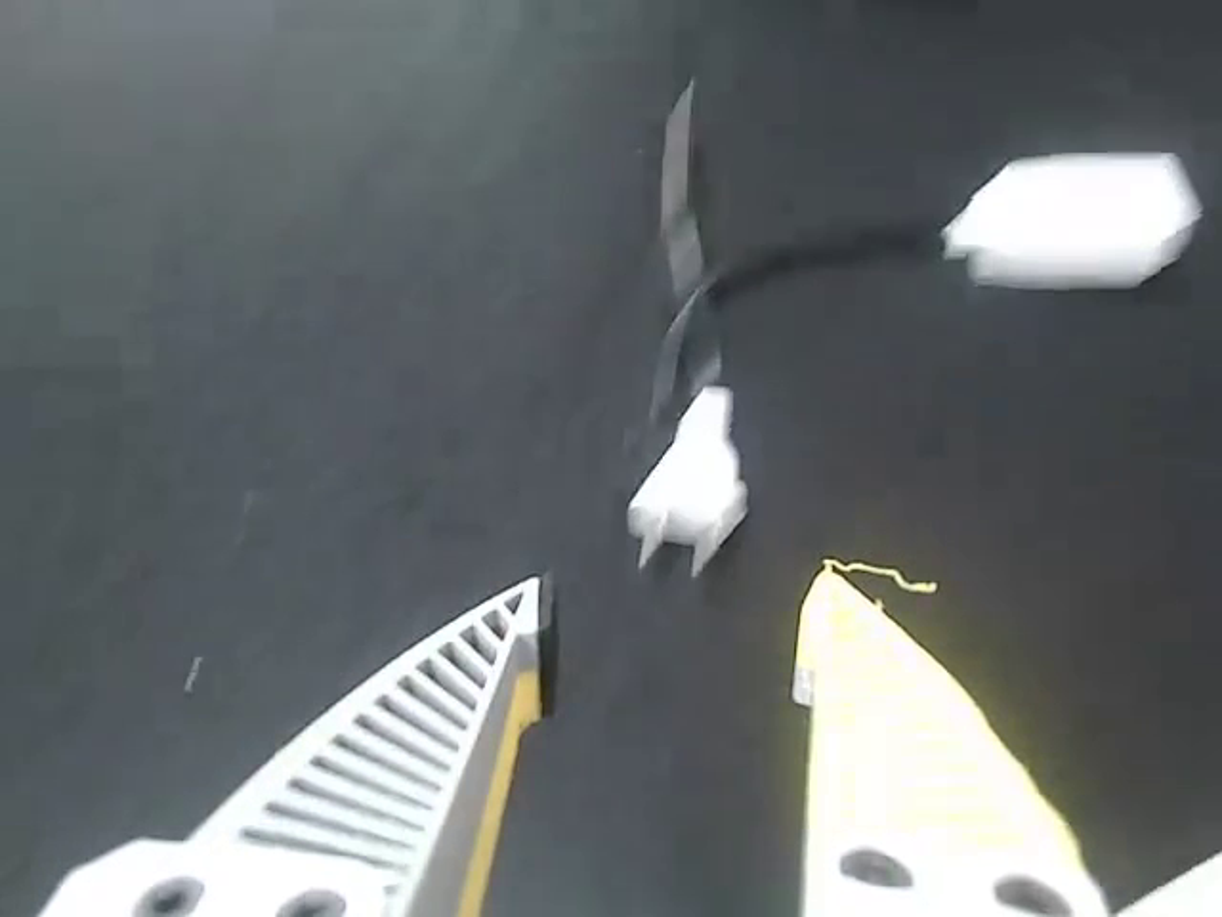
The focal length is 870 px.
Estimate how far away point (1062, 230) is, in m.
0.251
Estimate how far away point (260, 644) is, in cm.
19.9
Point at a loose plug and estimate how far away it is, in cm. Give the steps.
Location: (692, 490)
Edges: (658, 462), (745, 515)
Apparent size = sqrt((745 - 658)**2 + (515 - 462)**2) = 102 px
True size ~ 2.5 cm
Distance = focal length * true size / apparent size = 870 * 2.5 / 102 = 21.3 cm
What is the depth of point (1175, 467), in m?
0.216
